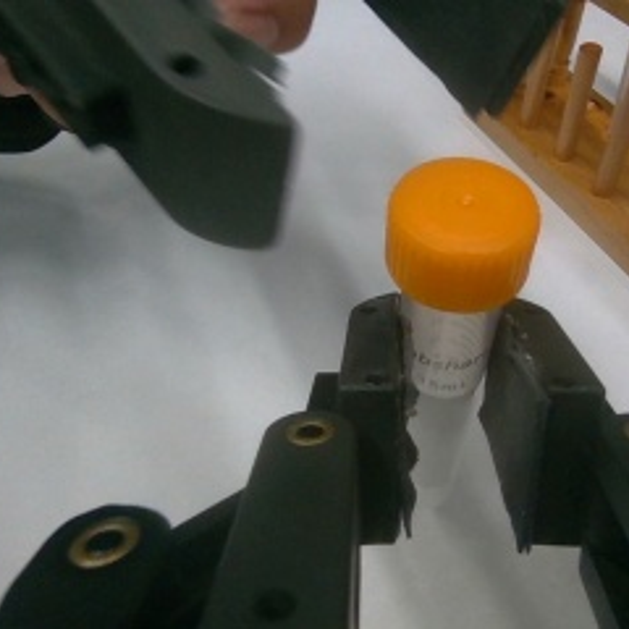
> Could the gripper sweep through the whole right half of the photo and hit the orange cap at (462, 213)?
yes
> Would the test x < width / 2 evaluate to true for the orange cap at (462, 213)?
no
